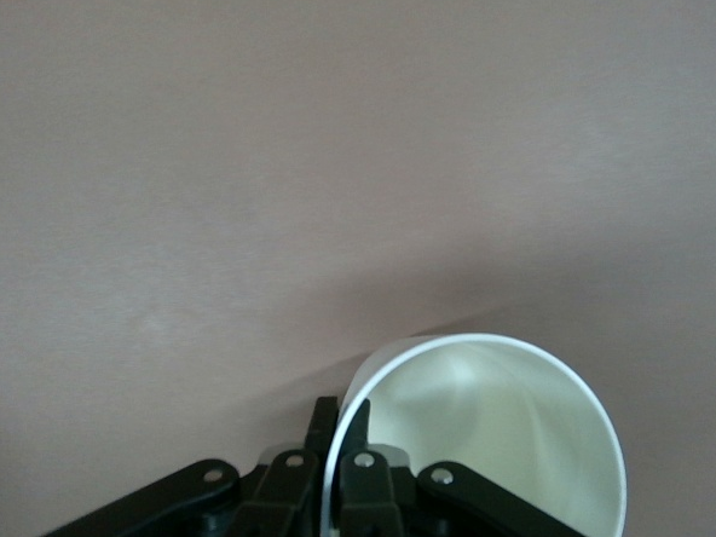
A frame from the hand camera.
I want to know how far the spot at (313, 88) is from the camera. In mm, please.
217 mm.
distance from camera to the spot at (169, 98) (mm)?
215 mm.
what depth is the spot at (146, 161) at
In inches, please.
8.4 in.
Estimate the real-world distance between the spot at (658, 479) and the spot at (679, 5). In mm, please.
227 mm.
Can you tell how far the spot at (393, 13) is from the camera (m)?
0.220 m.
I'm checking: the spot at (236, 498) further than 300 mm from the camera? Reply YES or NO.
NO.
